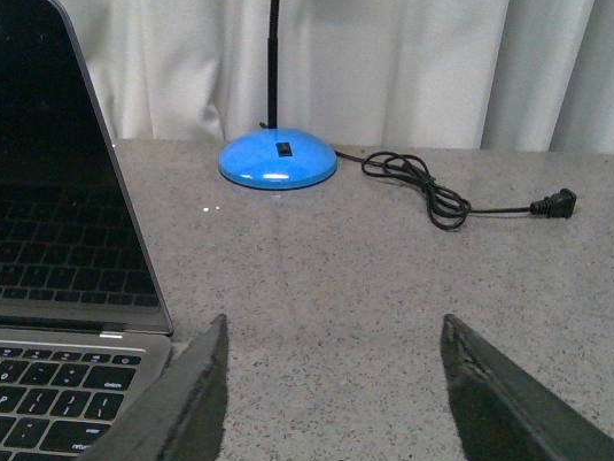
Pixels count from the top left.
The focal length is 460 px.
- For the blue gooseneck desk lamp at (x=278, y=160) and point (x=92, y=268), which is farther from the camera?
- The blue gooseneck desk lamp at (x=278, y=160).
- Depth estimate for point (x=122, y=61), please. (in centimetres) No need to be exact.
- Around 61 centimetres.
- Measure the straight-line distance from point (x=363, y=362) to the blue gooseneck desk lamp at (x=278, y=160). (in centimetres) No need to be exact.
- Around 28 centimetres.
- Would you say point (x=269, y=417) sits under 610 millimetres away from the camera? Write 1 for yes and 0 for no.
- 1
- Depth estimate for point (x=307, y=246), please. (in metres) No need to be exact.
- Around 0.41 metres.
